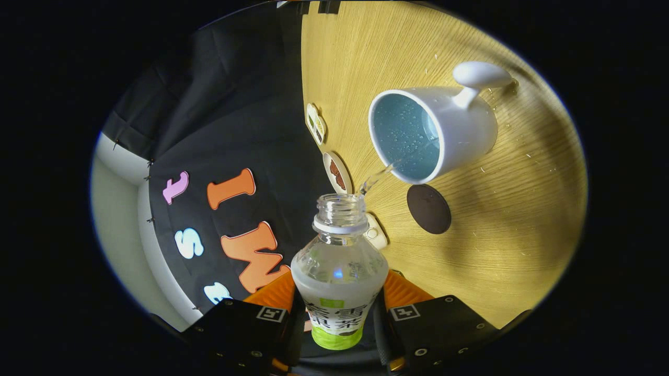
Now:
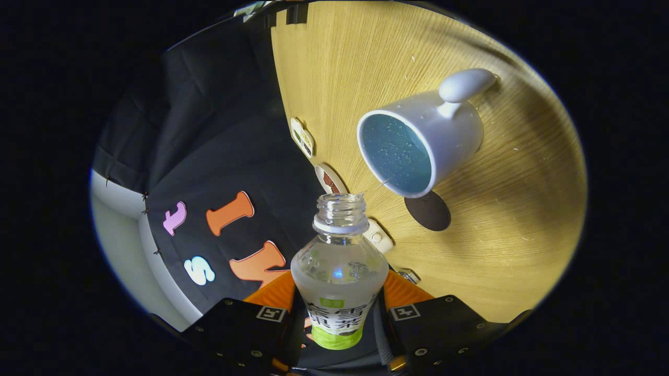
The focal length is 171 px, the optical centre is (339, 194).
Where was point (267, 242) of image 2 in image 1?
[263, 222]
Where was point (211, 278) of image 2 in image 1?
[199, 252]
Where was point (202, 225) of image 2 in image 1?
[201, 198]
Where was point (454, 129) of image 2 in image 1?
[468, 121]
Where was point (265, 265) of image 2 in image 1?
[256, 246]
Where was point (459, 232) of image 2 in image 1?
[456, 238]
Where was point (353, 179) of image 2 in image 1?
[358, 171]
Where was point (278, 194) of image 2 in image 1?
[282, 176]
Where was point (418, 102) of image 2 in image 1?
[434, 89]
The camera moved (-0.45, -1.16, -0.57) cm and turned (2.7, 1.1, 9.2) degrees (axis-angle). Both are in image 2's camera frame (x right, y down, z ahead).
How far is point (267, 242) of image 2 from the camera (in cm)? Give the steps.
Match in image 1: (263, 222)
Lens distortion: too large to triangulate
Estimated depth ≈ 69.4 cm
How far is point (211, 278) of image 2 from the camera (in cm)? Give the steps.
Match in image 1: (199, 252)
Lens distortion: too large to triangulate
Estimated depth ≈ 61.8 cm
